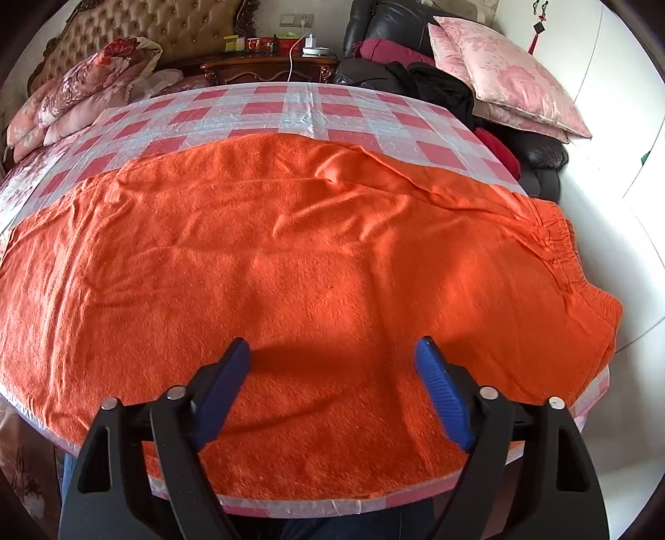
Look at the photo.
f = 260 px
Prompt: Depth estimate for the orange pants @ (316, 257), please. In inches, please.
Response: 5.5

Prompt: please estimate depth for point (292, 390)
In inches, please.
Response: 4.1

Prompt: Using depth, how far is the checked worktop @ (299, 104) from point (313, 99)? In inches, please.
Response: 1.3

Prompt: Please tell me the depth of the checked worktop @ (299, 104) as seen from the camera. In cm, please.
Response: 31.2

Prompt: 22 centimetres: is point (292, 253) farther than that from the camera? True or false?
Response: False.

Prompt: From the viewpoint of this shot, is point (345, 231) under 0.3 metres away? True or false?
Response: True.

